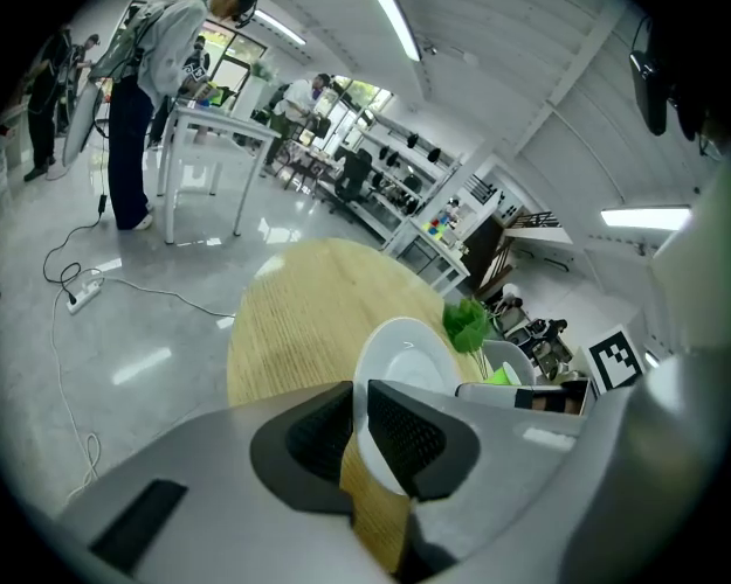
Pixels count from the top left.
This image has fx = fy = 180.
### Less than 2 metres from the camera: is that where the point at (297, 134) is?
no

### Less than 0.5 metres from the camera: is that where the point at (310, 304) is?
yes

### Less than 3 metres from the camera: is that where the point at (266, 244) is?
yes

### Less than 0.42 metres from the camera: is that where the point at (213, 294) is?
no

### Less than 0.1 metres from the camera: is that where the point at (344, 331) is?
no

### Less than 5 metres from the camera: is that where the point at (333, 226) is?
yes

